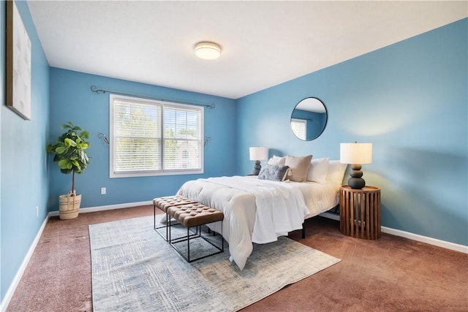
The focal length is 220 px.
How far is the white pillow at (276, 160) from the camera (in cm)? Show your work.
Edges: (268, 159), (285, 162)
Real size ≈ 30.1 cm
Apparent size = √((285 - 268)² + (162 - 159)²) = 17 px
Distance from the camera = focal length · real size / apparent size = 220 · 30.1 / 17 = 389.5 cm
